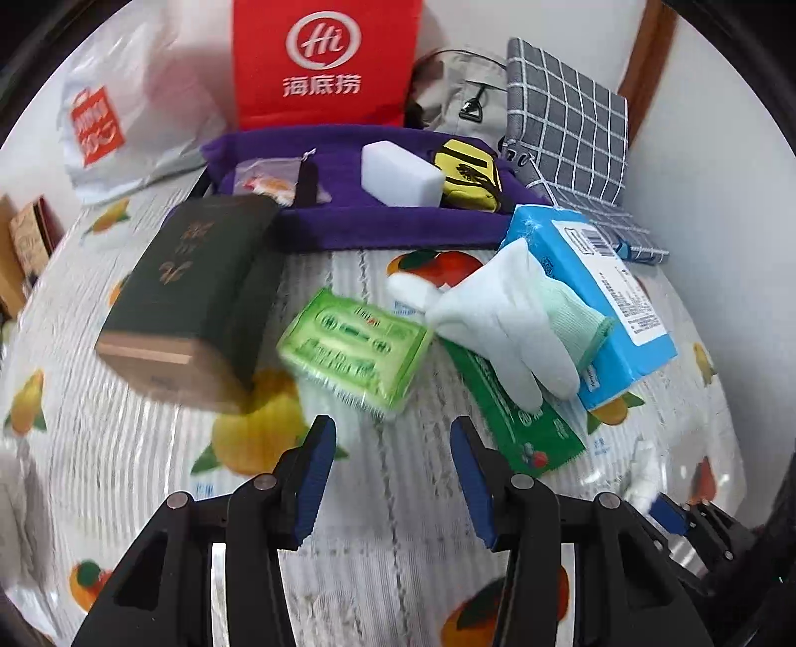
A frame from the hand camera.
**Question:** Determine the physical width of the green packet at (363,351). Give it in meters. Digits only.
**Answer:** 0.073

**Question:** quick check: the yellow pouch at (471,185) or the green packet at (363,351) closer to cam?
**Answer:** green packet

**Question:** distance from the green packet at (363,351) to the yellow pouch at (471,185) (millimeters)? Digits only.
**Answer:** 220

